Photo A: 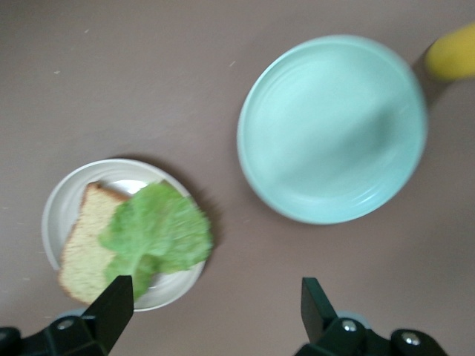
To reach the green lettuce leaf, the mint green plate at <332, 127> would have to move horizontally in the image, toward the left.
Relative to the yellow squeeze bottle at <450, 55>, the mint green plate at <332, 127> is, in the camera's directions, 0.096m to the left, 0.059m down and 0.056m forward.
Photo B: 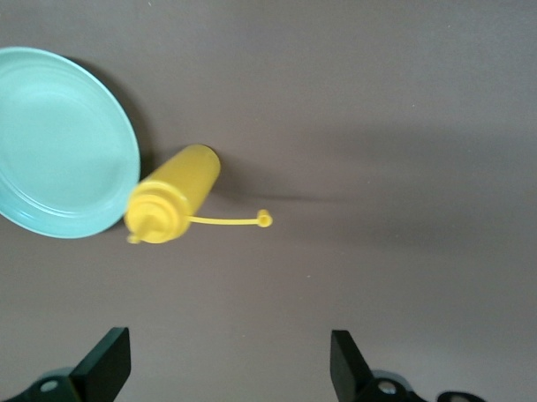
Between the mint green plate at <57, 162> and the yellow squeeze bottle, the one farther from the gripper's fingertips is the mint green plate.
